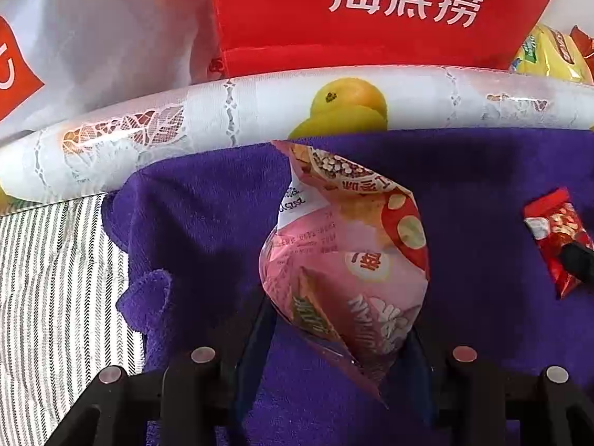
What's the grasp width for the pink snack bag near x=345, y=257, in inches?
1.8
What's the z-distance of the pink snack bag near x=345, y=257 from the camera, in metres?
0.083
